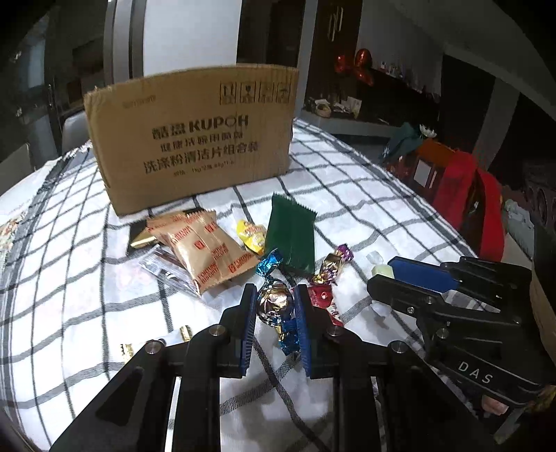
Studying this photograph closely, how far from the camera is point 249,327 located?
3.42 inches

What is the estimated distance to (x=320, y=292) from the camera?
0.493ft

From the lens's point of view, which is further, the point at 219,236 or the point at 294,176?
the point at 294,176

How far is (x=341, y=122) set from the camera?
84.10 inches

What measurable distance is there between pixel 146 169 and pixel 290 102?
0.583ft

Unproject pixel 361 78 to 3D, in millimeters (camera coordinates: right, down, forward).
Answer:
(1020, -1860, 1854)

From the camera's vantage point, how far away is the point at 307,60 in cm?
183.8

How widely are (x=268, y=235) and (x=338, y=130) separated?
8.177 ft

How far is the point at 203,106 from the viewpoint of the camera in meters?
0.173

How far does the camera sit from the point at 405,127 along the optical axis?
438mm

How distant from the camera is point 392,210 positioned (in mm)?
269

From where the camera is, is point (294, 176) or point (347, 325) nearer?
point (347, 325)

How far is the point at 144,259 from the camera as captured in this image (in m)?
0.161

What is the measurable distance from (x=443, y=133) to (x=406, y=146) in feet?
13.047

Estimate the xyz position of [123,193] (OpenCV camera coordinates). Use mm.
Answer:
(-167, -48, 189)

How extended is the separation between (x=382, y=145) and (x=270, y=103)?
3.154m

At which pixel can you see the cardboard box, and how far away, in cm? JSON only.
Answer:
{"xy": [189, 139], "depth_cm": 19.2}

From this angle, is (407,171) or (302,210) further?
(407,171)
